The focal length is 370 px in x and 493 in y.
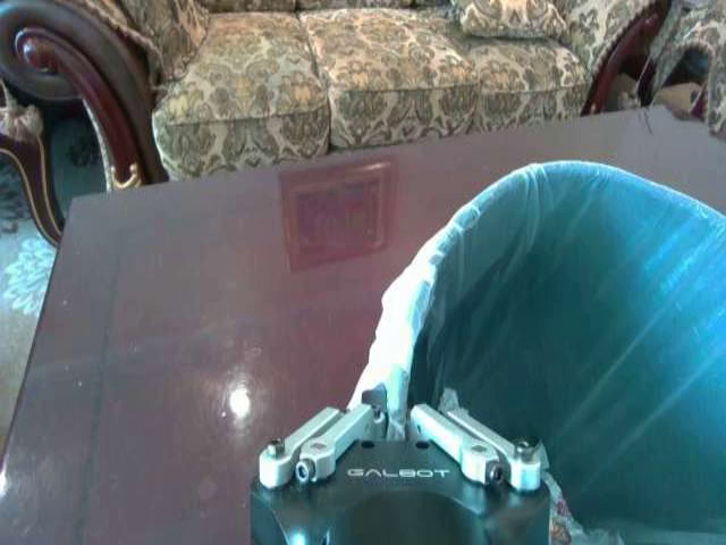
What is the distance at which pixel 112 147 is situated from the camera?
106.4cm

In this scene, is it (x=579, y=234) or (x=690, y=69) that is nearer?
(x=579, y=234)

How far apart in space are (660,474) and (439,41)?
1418 mm

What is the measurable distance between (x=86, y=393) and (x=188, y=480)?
186 mm

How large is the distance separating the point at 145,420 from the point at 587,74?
1694mm

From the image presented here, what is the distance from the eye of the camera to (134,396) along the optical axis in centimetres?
49.7

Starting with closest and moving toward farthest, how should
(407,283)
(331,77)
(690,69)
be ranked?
(407,283) < (331,77) < (690,69)

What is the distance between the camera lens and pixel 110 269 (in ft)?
2.04

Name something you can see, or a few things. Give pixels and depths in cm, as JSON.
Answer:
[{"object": "trash bin", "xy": [590, 342], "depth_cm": 26.0}]

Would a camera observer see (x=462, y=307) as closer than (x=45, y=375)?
Yes

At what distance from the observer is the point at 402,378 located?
16.9 centimetres

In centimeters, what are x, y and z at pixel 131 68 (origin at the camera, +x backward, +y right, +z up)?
(-100.9, -65.5, 42.8)

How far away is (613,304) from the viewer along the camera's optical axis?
0.24 meters

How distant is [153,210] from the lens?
0.71m

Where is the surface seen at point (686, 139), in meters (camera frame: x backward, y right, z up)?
(-1.041, 0.911, 0.291)

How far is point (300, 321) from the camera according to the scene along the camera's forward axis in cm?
58.6

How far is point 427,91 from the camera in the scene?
1.24 meters

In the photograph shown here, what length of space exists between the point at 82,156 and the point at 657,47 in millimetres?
2462
